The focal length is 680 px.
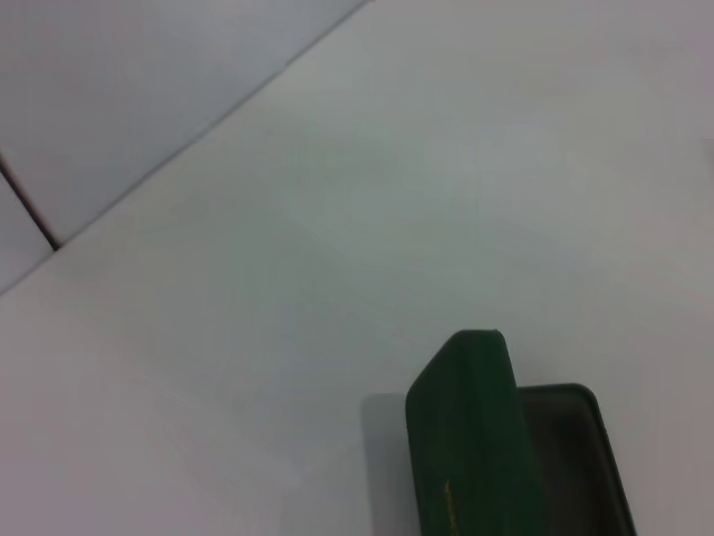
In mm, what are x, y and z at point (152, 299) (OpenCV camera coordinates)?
(-95, 14, 327)

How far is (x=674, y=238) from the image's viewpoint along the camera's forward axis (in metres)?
0.34

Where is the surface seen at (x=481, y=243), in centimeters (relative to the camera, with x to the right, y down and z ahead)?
(6.6, -1.4, 34.1)

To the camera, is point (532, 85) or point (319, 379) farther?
point (532, 85)

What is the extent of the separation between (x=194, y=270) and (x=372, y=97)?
5.76 inches

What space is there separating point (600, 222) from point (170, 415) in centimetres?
22.8

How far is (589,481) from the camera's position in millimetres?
273

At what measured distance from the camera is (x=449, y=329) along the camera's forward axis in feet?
1.04

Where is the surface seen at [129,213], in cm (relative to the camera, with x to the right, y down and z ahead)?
(-11.4, -3.0, 35.4)

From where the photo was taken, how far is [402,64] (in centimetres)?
40.7

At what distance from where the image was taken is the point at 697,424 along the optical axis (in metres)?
0.29

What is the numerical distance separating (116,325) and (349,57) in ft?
0.69

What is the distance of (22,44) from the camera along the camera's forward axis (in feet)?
0.86

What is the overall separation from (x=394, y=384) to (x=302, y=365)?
42 millimetres

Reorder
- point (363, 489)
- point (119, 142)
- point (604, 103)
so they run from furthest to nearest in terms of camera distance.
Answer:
1. point (604, 103)
2. point (119, 142)
3. point (363, 489)

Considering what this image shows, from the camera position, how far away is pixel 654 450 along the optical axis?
0.936ft

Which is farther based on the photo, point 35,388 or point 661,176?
point 661,176

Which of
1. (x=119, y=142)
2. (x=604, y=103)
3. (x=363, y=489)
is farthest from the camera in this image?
(x=604, y=103)

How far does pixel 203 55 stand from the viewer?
344 mm

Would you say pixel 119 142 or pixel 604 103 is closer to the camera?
pixel 119 142

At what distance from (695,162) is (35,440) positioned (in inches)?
13.86

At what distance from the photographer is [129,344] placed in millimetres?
315

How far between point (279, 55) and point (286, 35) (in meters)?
0.01
